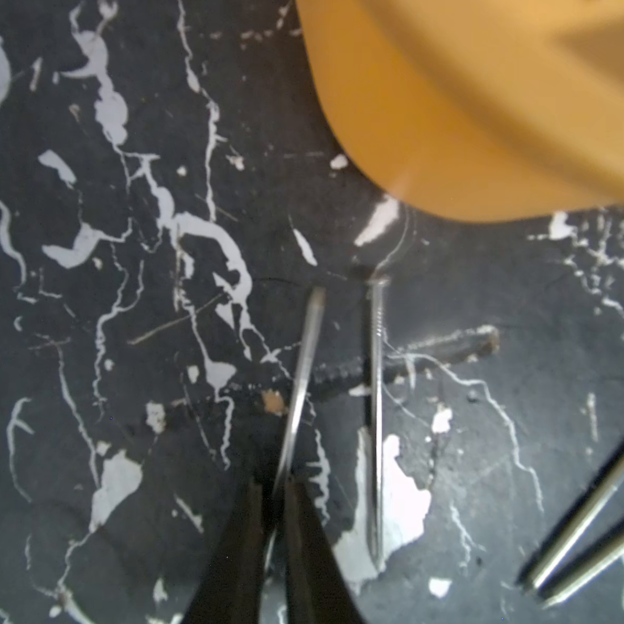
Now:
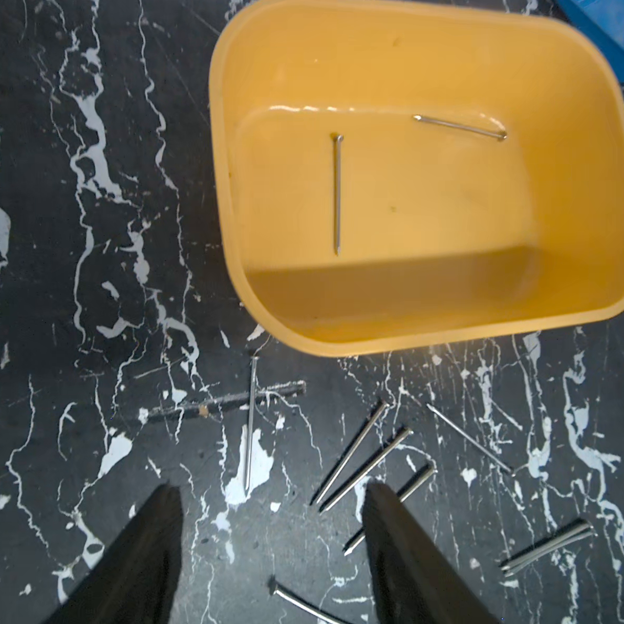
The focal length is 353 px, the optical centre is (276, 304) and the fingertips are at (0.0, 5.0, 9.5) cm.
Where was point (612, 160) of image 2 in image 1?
out of view
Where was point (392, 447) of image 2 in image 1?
out of view
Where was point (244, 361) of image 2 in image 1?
[353, 291]
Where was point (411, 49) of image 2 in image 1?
out of view
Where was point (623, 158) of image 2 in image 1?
out of view
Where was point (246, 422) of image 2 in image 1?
[366, 422]
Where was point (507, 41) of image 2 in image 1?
out of view
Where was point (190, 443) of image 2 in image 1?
[253, 466]
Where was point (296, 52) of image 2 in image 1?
out of view
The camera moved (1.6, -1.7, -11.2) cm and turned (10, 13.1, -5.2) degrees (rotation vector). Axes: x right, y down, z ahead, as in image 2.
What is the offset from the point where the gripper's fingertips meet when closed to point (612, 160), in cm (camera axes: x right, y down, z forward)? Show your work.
In image 1: out of view, so can't triangulate
Depth by eye ≈ 20.7 cm
Right of the camera ≈ 19.9 cm
Down from the camera ≈ -7.9 cm
Offset = (right, down, depth) − fingertips = (19.9, -7.9, 20.7) − (0.0, 5.0, 9.5) = (19.9, -12.9, 11.2) cm
Between the fingers? no
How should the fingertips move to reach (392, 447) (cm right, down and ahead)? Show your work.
In image 1: out of view, so can't triangulate
Depth by eye ≈ 21.4 cm
Right of the camera ≈ 7.1 cm
Down from the camera ≈ 8.1 cm
Offset = (right, down, depth) − fingertips = (7.1, 8.1, 21.4) − (0.0, 5.0, 9.5) = (7.1, 3.1, 11.9) cm
Between the fingers? no
